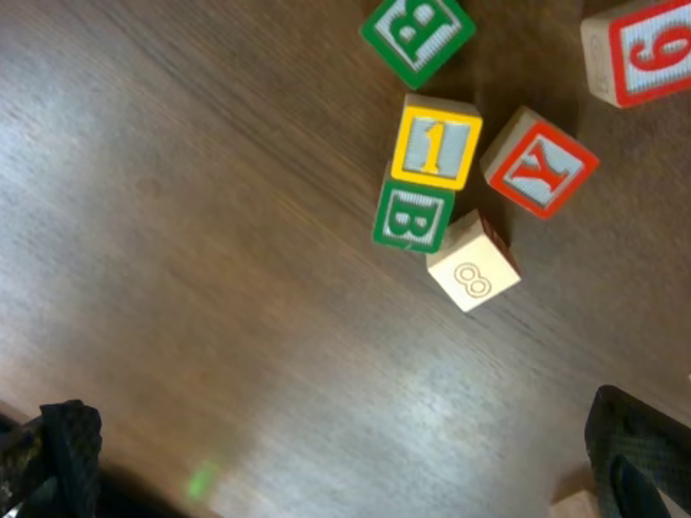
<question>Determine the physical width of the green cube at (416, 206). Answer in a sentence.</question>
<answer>The true width of the green cube at (416, 206) is 0.030 meters.</answer>
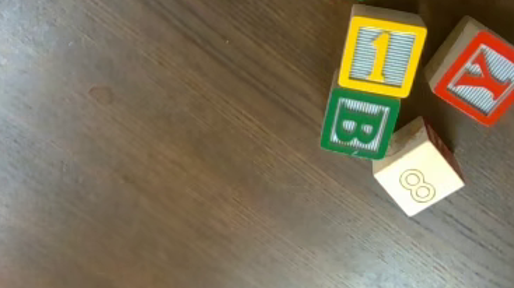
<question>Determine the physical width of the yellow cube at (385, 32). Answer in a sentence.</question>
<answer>The true width of the yellow cube at (385, 32) is 0.030 meters.</answer>
